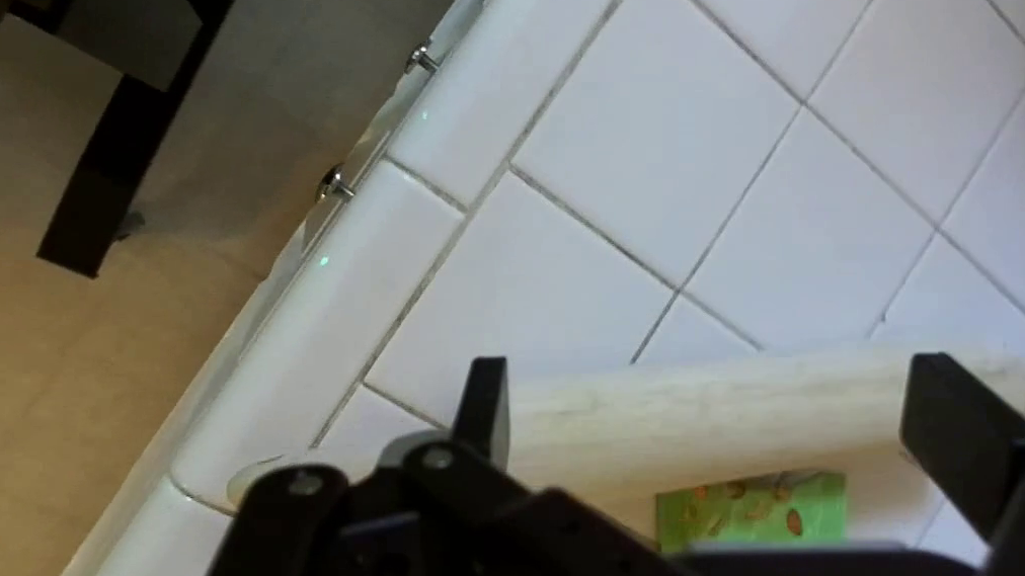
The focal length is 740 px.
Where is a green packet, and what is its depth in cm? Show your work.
Pixel: (759, 510)
Edges: (654, 516), (846, 505)
Size in the image = sqrt((846 - 654)^2 + (516 - 505)^2) = 192 px
Actual size ≈ 10.5 cm
Distance from the camera = focal length * actual size / size in the image = 740 * 10.5 / 192 = 40.5 cm
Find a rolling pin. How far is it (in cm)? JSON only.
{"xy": [708, 417], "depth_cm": 30.7}
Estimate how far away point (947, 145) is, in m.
0.393
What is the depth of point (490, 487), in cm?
10.8
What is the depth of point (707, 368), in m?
0.321
